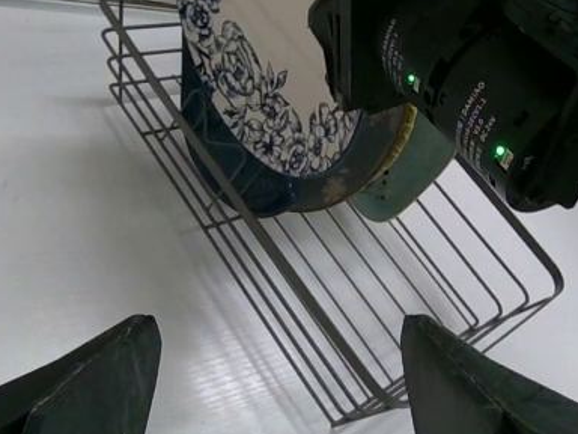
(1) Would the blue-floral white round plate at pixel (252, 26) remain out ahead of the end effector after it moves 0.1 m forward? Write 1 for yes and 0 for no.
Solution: 1
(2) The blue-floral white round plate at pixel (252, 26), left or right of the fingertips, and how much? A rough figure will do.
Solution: Roughly 0.03 m left for the blue-floral white round plate at pixel (252, 26).
